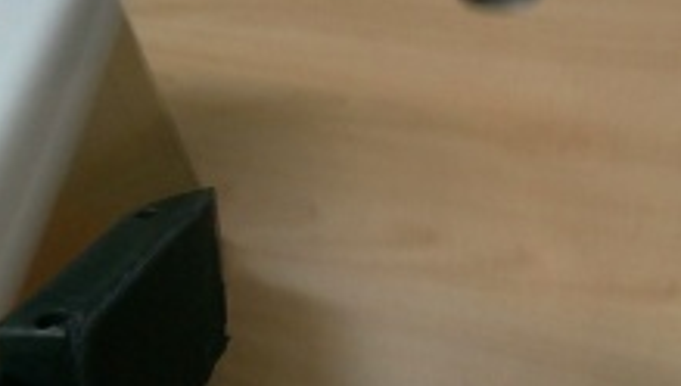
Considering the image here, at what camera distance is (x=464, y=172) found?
0.261 m

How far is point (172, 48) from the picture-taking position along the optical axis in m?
0.370

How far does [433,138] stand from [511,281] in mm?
78

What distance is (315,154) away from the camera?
0.947ft

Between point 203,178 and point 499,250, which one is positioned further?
point 203,178

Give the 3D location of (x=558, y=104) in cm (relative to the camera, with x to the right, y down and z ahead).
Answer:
(9.1, -3.7, 27.4)

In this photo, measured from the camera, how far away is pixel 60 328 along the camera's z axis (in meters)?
0.065

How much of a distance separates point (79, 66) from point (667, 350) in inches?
6.94

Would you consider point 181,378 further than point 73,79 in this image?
No

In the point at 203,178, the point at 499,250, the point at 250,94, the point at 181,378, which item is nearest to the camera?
the point at 181,378

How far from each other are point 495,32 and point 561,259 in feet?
0.440

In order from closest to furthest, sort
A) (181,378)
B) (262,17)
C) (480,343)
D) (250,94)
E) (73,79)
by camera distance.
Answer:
(181,378)
(73,79)
(480,343)
(250,94)
(262,17)

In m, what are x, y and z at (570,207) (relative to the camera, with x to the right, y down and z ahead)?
(0.084, 0.005, 0.238)

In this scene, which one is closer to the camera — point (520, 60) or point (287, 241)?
point (287, 241)

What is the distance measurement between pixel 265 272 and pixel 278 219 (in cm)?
2.5

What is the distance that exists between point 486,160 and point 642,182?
59 millimetres

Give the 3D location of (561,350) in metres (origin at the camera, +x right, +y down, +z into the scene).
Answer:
(0.068, 0.049, 0.203)

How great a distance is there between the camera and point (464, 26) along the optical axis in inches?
12.77

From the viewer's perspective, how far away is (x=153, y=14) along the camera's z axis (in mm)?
400

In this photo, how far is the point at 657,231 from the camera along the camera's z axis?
0.725 feet

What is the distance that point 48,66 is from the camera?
0.147 metres

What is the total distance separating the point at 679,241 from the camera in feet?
0.710

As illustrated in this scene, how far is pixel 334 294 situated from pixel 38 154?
12.6cm
